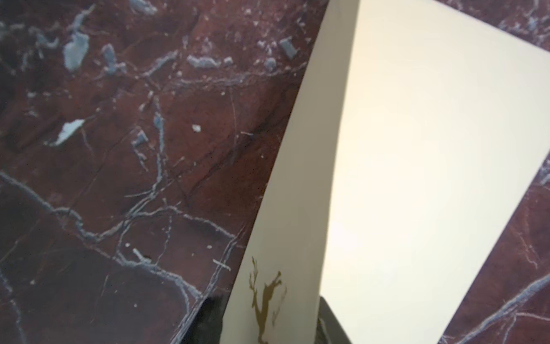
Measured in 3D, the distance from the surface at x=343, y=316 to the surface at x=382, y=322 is 20 mm.
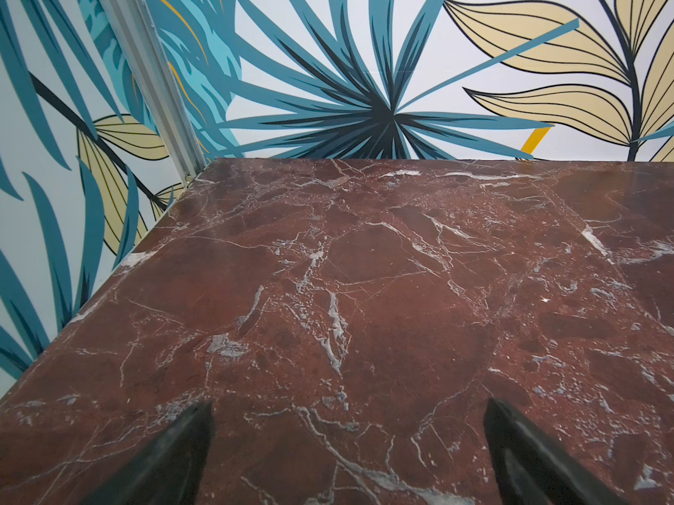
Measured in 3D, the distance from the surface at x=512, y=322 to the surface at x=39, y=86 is 459 mm.
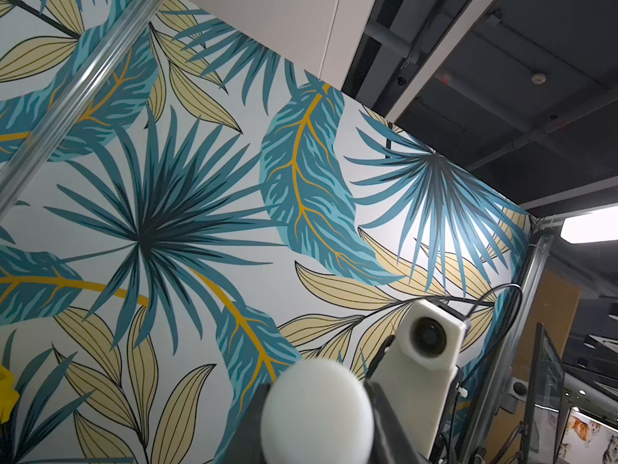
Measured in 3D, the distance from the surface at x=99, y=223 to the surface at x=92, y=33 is 353 mm.
